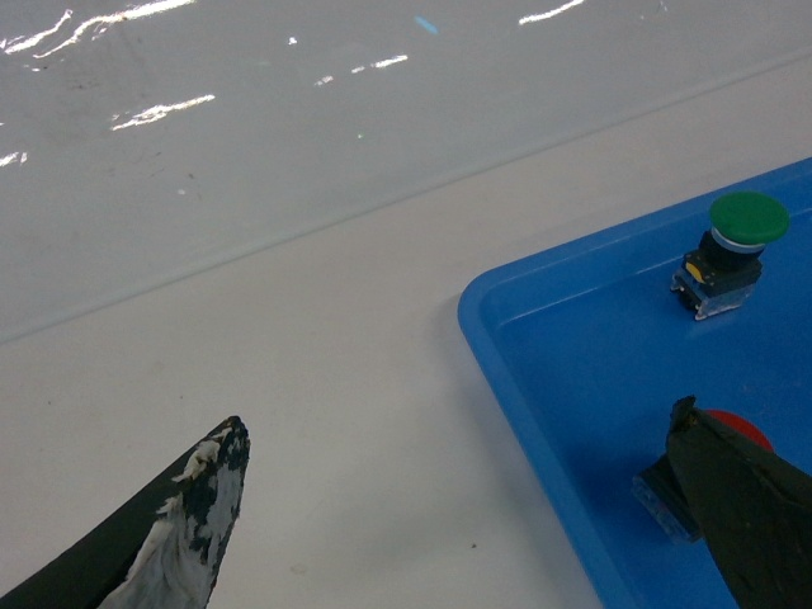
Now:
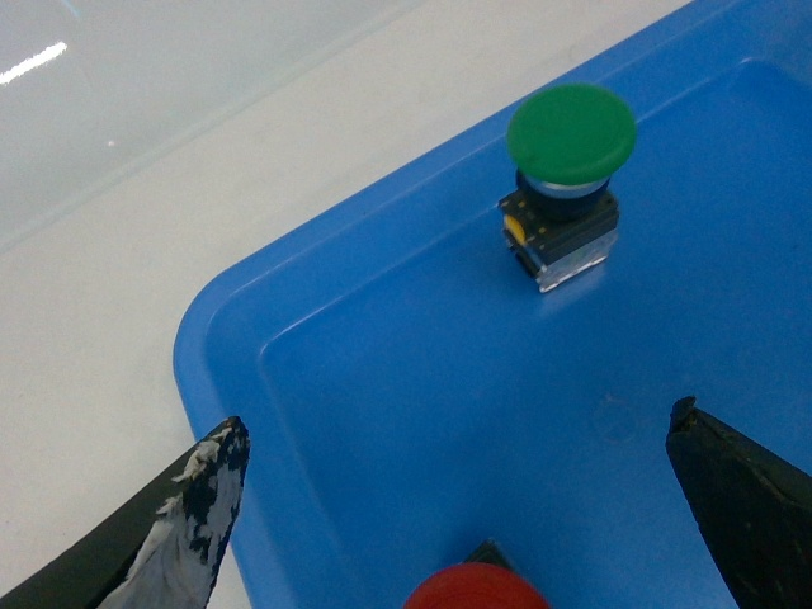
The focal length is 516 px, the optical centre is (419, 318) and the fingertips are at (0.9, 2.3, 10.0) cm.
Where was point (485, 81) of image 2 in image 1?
[646, 186]
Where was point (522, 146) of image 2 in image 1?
[721, 216]
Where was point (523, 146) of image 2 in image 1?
[722, 216]
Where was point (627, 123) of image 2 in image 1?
[785, 215]
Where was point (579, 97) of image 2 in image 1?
[754, 196]
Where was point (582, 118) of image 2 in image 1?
[756, 208]
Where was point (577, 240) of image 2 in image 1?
[731, 285]
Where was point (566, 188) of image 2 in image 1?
[741, 246]
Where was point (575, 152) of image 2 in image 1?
[752, 226]
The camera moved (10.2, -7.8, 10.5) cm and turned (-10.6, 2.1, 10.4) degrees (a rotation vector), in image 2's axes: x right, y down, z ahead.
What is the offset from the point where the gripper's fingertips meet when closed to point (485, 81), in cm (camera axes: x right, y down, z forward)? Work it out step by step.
In image 1: (646, 186)
Lens distortion: small
Without the rotation = (646, 186) rotated by (10.6, -2.1, -10.4) degrees = (602, 40)
Disparity in x = 602 - 485 = 117 px
Pixels from centre = 602 - 419 = 183 px
Depth = (focal length × move right - pixels from centre × move ahead) / disparity = (516 × 10.2 - 183 × 10.5) / 117 = (5263.2 - 1921.5) / 117 = 3341.7 / 117 = 28.6 cm
Right of the camera = (x - centre x) × depth / focal length = (485 - 419) × 28.6 / 516 = 3.7 cm
Down from the camera = (y - centre y) × depth / focal length = (81 - 318) × 28.6 / 516 = -13.1 cm
Offset = (right, down, depth) - fingertips = (3.7, -13.1, 28.6) - (0.9, 2.3, 10.0) = (2.8, -15.4, 18.6) cm
Would the fingertips close on that exact spot? no
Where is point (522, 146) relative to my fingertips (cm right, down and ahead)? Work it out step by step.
In image 1: (721, 216)
Lens distortion: small
Without the rotation = (721, 216) rotated by (10.6, -2.1, -10.4) degrees = (682, 60)
Disparity in x = 682 - 522 = 160 px
Pixels from centre = 682 - 419 = 263 px
Depth = (focal length × move right - pixels from centre × move ahead) / disparity = (516 × 10.2 - 263 × 10.5) / 160 = (5263.2 - 2761.5) / 160 = 2501.7 / 160 = 15.6 cm
Right of the camera = (x - centre x) × depth / focal length = (522 - 419) × 15.6 / 516 = 3.1 cm
Down from the camera = (y - centre y) × depth / focal length = (146 - 318) × 15.6 / 516 = -5.2 cm
Offset = (right, down, depth) - fingertips = (3.1, -5.2, 15.6) - (0.9, 2.3, 10.0) = (2.2, -7.5, 5.6) cm
Would the fingertips close on that exact spot? no
